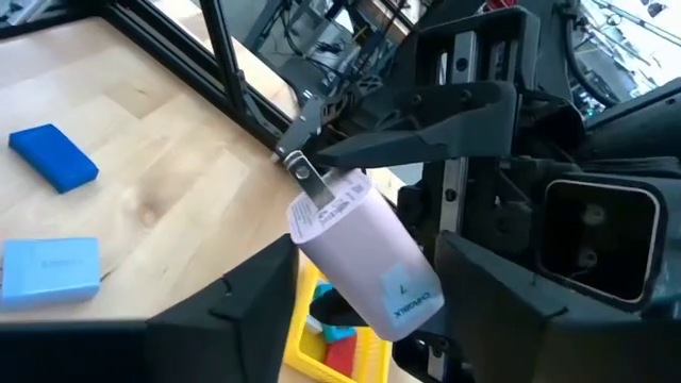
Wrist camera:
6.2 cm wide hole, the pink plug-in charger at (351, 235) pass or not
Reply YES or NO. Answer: YES
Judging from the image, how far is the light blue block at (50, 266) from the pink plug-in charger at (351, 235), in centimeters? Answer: 26.5 cm
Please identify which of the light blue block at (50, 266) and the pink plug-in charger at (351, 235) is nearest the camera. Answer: the pink plug-in charger
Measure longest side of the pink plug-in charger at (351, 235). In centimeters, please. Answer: 7.2 cm
